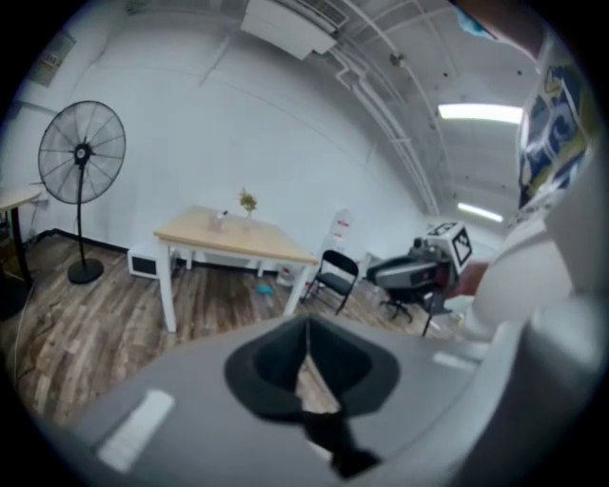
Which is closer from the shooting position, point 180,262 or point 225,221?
point 225,221

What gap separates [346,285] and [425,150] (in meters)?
3.13

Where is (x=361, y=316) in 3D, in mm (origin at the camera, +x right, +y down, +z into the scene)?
(721, 949, 1671)

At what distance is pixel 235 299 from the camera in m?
1.31

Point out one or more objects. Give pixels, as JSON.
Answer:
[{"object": "fan", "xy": [82, 153]}]

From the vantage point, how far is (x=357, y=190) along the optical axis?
228.1cm

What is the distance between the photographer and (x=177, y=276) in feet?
3.93

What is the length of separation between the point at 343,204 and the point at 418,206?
125.65 inches

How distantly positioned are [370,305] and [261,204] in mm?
2121

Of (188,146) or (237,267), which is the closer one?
(188,146)

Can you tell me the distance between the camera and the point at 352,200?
7.544 feet

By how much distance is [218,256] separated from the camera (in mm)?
1553

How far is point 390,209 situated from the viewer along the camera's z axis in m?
2.91

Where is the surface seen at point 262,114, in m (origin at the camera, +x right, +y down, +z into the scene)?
(-0.486, -1.450, 1.258)

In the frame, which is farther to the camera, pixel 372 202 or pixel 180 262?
pixel 372 202

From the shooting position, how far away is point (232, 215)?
141.7cm

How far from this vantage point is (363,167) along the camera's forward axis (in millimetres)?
2192

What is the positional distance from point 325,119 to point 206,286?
8.351ft
